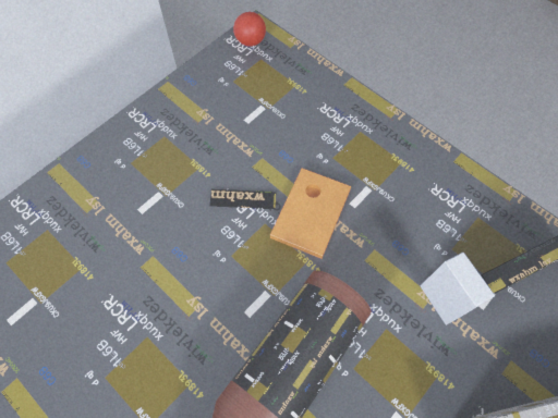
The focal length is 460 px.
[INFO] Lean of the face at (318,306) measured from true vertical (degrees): 77
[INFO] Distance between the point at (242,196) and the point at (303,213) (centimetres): 6.8
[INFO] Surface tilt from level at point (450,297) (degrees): 90
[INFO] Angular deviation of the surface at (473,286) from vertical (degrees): 90
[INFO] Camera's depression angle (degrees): 65
